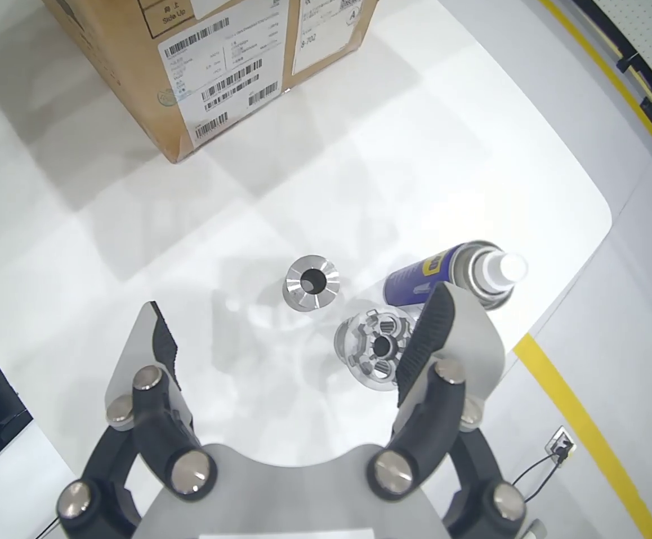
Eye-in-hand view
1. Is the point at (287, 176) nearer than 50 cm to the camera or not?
Yep.
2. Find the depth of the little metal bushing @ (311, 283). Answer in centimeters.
~20 cm.
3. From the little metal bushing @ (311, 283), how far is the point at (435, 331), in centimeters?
~11 cm.
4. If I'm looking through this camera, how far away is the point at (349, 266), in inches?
~10 in.
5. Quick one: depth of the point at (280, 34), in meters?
~0.20 m.
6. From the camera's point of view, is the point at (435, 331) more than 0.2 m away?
Nope.
